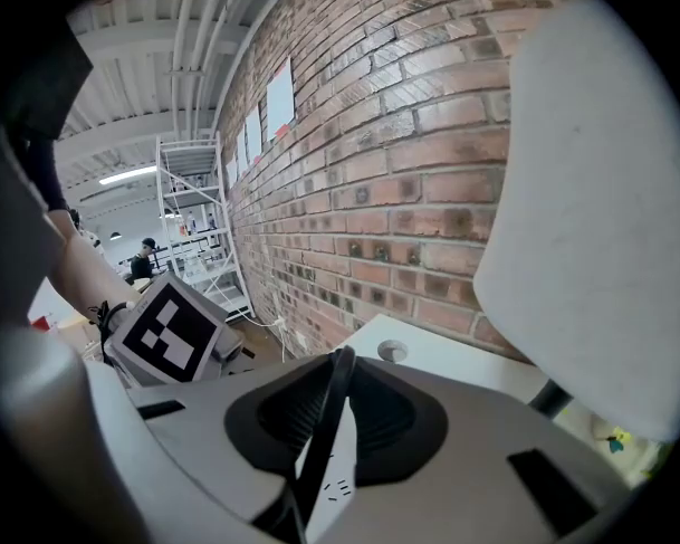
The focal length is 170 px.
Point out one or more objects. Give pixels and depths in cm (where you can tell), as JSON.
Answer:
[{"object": "metal shelving rack", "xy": [192, 208]}, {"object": "brick wall", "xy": [377, 153], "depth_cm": 29.1}]

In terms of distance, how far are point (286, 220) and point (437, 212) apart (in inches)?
21.27

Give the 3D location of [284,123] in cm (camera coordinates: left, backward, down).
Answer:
(20.2, -46.6, -52.9)

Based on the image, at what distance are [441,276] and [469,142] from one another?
229mm

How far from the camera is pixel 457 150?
0.193 m

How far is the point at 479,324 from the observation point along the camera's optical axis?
0.804 feet

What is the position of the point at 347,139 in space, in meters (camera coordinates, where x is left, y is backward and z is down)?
(-0.017, -0.326, -0.306)

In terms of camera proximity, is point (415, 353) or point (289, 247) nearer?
point (415, 353)

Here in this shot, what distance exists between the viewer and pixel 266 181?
674 mm

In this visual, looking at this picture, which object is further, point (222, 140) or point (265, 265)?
point (222, 140)

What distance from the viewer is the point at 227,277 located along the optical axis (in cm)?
231.9

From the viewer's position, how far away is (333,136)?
35.1 centimetres

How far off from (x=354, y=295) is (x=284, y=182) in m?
0.483

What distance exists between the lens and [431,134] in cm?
21.0

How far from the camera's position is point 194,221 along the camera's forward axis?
4.291 ft

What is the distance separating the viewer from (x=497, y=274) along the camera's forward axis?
0.236 feet

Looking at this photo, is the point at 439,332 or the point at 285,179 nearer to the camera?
the point at 439,332

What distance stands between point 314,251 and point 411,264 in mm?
329
